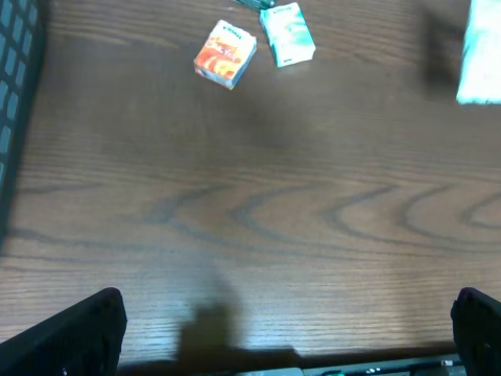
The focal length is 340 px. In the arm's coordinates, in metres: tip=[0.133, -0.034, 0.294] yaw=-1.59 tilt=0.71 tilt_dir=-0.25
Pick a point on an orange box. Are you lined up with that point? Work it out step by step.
Orange box: at (228, 50)
Spot straight below the gripper: (231, 279)
Error right in the picture ≈ -0.018 m
Error up in the picture ≈ 0.274 m
Picture right, in the arm's axes = (cos(yaw), sin(yaw)) = (cos(-1.59), sin(-1.59)) = (-0.019, -1.000)
Picture up, in the arm's axes = (-sin(yaw), cos(yaw)) = (1.000, -0.019)
Move = error right × picture right + error up × picture up = -0.018 × (-0.019, -1.000) + 0.274 × (1.000, -0.019) = (0.274, 0.013) m
Target = tip + move = (0.133, -0.034) + (0.274, 0.013) = (0.407, -0.021) m
Length of the move = √(0.274² + 0.013²) = 0.274 m
Lined up (within 0.02 m)? 0.274 ≥ 0.02, so no
